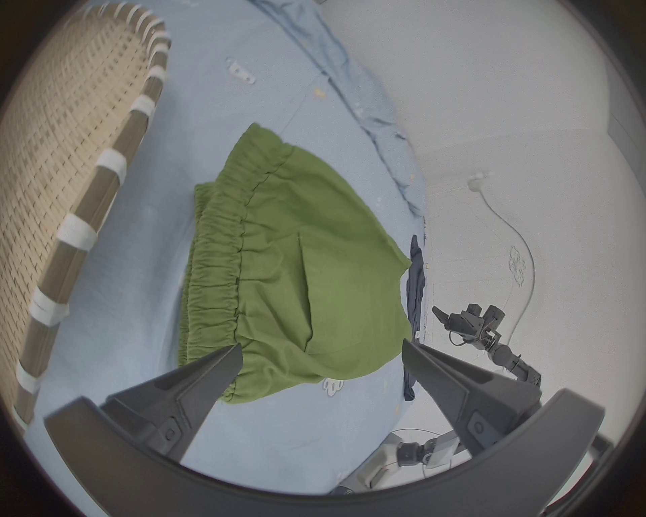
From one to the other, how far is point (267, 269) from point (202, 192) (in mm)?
75

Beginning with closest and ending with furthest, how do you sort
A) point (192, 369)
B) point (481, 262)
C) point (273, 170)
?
point (192, 369)
point (273, 170)
point (481, 262)

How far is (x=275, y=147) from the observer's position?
0.330 ft

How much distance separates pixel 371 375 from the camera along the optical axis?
1.060 feet

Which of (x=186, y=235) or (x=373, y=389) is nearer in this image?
(x=186, y=235)

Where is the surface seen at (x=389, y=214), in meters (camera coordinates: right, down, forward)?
(0.197, -0.131, 0.488)

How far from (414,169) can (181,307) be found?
0.869 m

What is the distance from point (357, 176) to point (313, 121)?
0.146 metres

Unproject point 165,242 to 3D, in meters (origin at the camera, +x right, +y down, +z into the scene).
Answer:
(-0.110, -0.012, 0.097)

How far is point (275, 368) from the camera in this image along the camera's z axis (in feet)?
0.365

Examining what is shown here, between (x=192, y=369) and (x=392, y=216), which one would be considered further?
(x=392, y=216)

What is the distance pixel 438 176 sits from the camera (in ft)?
3.918

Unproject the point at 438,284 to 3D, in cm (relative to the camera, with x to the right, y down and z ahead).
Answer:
(68.7, 15.1, 91.3)

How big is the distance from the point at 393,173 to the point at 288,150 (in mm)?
611

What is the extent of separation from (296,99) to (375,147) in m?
0.362

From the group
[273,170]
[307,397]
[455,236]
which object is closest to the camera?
[273,170]

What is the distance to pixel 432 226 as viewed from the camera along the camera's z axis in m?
1.062

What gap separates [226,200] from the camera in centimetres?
10.1

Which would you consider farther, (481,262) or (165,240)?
(481,262)

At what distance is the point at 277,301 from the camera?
0.423ft

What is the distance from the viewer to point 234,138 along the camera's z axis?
14.2 cm

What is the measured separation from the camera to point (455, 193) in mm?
1014

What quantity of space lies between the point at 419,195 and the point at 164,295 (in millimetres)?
910
